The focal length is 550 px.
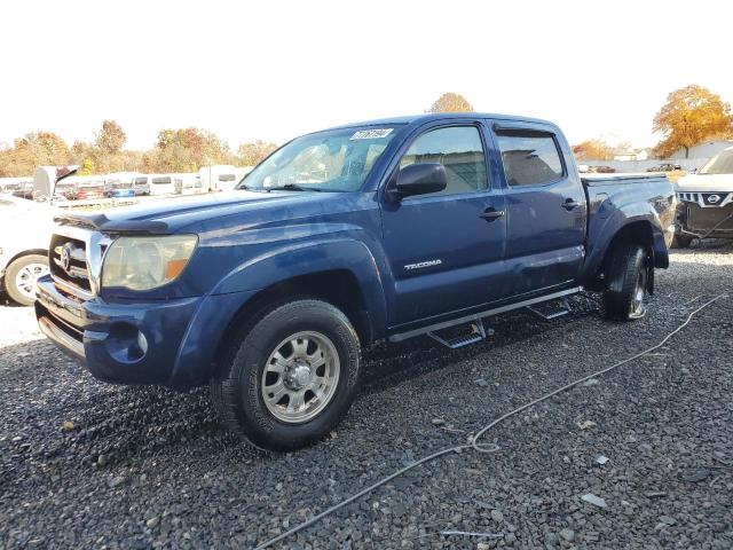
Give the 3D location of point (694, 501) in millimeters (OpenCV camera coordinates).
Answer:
(1487, 1025, 2494)

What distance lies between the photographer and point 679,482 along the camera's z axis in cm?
264

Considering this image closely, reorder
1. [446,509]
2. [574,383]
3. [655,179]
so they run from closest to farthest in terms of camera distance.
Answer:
[446,509], [574,383], [655,179]

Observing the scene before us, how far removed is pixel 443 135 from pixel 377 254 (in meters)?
1.12

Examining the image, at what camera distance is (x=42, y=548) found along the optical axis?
2.32 m

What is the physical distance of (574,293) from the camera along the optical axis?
4828 mm

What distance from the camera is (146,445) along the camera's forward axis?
10.4ft

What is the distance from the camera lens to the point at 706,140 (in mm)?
64250

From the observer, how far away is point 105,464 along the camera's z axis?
2.96 m

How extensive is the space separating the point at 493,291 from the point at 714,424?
1.55m

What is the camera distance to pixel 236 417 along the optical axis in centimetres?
281

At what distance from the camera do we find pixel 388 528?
2.39 meters

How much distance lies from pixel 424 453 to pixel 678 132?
2850 inches

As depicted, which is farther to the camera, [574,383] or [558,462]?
[574,383]

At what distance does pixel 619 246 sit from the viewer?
5.21m

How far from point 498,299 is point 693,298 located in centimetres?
347

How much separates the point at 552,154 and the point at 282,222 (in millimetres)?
2770

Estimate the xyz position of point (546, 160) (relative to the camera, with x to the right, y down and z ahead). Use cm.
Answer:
(149, -94, 456)

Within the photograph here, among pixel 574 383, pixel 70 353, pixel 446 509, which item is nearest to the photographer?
pixel 446 509

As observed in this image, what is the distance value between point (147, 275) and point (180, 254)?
198 mm

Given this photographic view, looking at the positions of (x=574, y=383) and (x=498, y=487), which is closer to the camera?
(x=498, y=487)

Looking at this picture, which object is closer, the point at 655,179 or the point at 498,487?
the point at 498,487

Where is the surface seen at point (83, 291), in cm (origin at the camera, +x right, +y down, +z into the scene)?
(-156, 9, 303)
